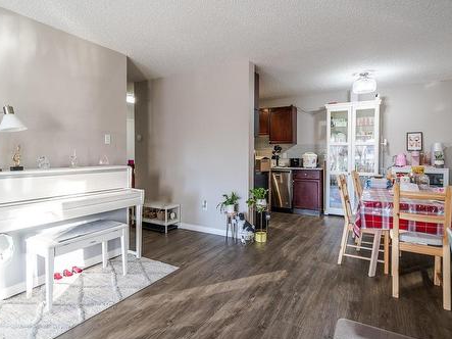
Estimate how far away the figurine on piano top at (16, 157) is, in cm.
228.3
